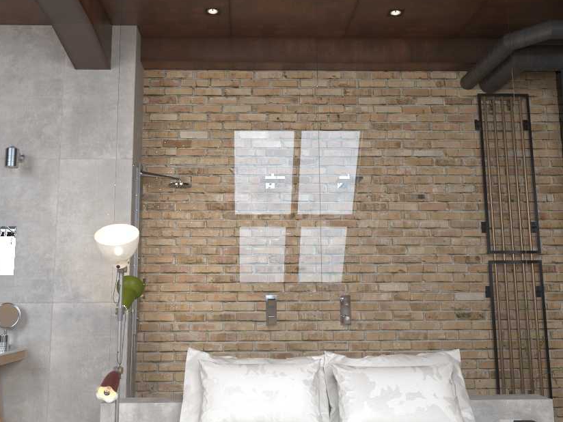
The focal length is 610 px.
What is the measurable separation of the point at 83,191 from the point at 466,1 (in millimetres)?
3241

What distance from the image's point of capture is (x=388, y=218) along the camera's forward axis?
421 cm

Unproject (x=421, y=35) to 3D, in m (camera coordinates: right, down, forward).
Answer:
(1.02, -1.27, 4.41)

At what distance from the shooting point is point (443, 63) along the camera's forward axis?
14.4 feet

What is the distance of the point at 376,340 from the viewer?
4.09 meters

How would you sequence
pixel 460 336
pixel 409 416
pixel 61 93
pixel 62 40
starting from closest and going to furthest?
pixel 409 416
pixel 460 336
pixel 62 40
pixel 61 93

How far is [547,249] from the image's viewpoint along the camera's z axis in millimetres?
5338

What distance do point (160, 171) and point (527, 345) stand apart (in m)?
2.75

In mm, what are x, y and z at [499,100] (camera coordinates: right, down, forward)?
(1559, -795, 4383)

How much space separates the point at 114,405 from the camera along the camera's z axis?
147 inches

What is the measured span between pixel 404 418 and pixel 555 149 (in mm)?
3206

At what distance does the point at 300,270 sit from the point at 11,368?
2323 mm

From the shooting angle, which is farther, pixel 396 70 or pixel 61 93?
pixel 61 93

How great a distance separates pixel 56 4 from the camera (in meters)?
3.95

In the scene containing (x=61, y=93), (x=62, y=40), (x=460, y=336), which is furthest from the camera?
(x=61, y=93)

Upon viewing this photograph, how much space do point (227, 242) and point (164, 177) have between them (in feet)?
2.05

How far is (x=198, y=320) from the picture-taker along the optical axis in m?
4.03

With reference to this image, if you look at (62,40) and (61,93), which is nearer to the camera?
(62,40)

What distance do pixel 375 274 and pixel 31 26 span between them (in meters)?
3.41

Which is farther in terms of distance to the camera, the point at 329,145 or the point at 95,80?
the point at 95,80

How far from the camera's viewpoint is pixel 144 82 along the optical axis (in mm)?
4231

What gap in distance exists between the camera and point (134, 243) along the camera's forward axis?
3.51 m

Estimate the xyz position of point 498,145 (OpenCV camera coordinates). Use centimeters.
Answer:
(153, -47, 433)
